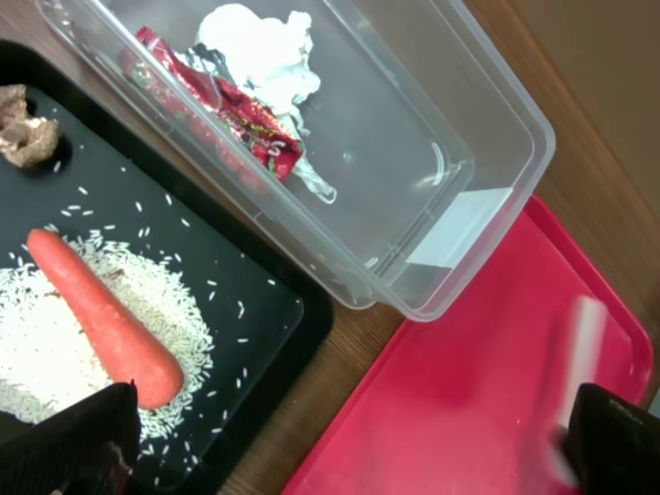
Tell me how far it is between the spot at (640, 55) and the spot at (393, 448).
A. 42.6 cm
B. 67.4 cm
A.
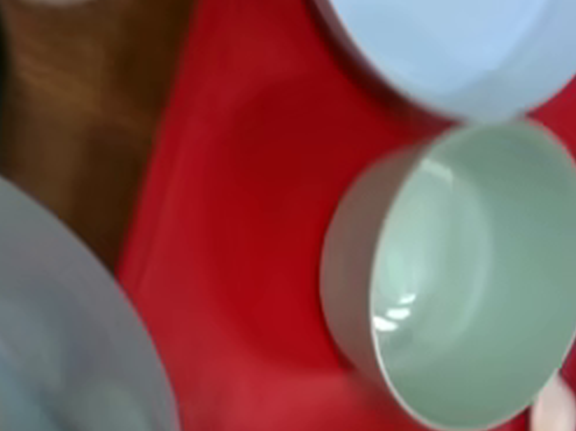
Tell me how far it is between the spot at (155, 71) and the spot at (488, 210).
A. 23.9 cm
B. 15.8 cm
B.
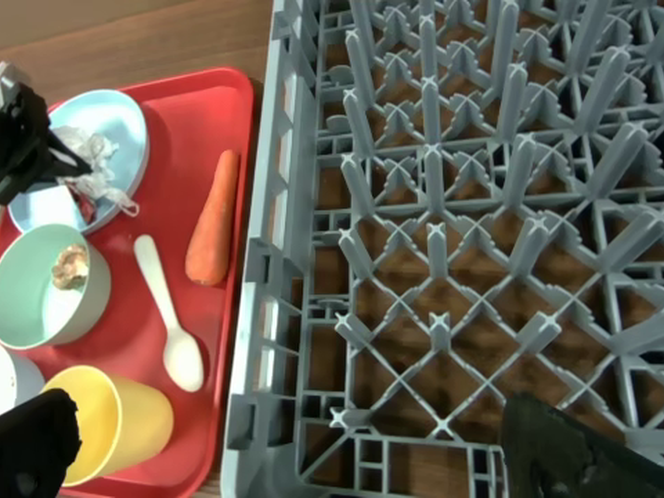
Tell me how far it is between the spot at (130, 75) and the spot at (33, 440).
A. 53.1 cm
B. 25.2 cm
A.
